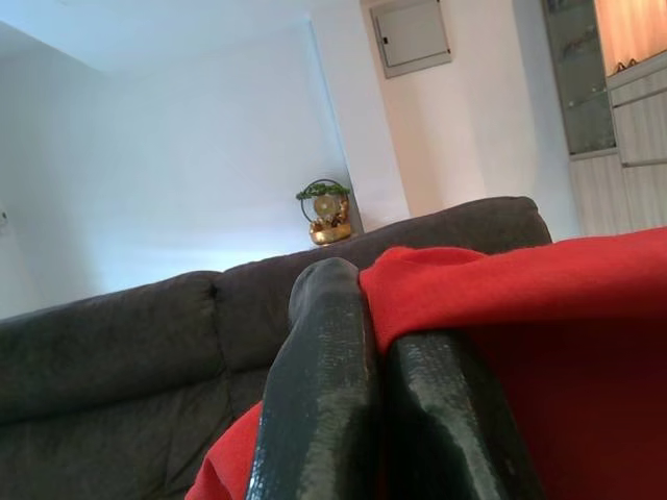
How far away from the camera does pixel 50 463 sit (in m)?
0.760

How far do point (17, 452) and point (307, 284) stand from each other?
38.40 inches

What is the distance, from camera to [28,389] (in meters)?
0.781

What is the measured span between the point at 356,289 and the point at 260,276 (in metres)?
0.719

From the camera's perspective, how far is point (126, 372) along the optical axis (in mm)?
777

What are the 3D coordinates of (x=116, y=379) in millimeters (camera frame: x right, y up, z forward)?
(-410, -247, 778)

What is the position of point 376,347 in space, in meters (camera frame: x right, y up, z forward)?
(0.006, -0.015, 0.062)

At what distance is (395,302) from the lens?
67 millimetres

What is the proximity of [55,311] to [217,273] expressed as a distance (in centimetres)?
31.8

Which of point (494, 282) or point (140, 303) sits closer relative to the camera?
point (494, 282)

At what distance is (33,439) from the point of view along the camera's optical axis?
77.8 cm

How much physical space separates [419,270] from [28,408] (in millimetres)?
973

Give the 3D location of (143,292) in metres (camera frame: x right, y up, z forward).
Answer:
(-0.376, -0.089, 0.816)

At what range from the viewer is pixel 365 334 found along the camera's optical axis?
60 mm

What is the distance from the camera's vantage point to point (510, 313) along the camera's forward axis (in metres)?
0.063

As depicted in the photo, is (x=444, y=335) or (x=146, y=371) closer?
(x=444, y=335)

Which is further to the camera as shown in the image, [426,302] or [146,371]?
[146,371]

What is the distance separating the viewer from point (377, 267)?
0.080 metres

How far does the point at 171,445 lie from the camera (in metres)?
0.755

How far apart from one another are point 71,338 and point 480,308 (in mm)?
904
